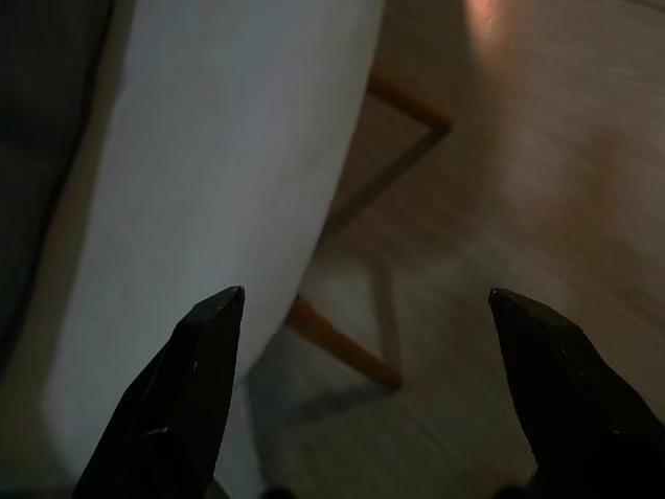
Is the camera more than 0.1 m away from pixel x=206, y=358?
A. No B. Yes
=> A.
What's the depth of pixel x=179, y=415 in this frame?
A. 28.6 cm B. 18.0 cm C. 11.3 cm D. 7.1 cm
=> D.
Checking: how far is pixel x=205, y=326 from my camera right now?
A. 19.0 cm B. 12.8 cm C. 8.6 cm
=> C.
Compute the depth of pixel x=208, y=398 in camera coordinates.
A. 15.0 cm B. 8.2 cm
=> B.
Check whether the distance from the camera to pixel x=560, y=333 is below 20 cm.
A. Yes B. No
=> A.
